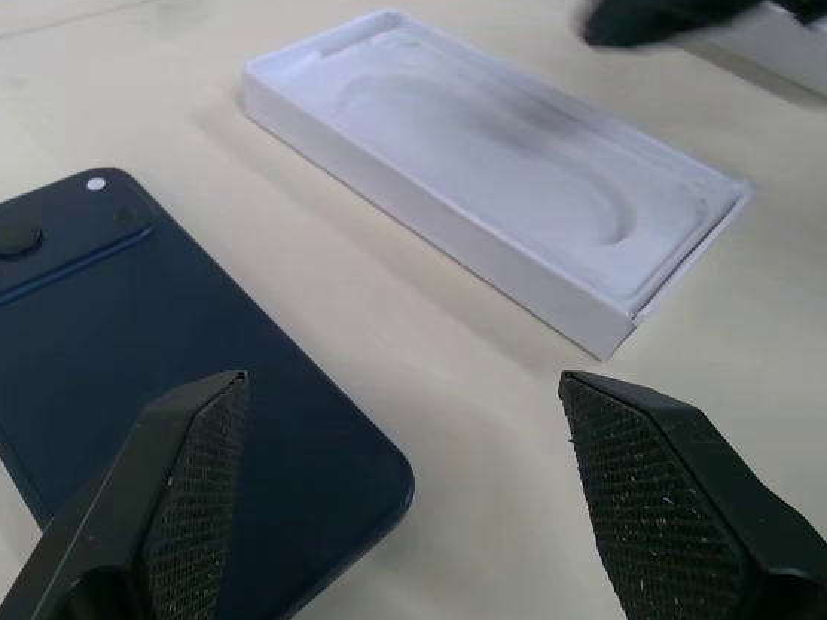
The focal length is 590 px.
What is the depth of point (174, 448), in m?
0.071
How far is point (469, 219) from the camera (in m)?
0.185
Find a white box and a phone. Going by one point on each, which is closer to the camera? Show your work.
White box: at (580, 216), depth ≈ 21.0 cm
Phone: at (69, 302), depth ≈ 16.4 cm
Comparison: 16.4 < 21.0
Closer: phone
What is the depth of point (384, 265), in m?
0.200
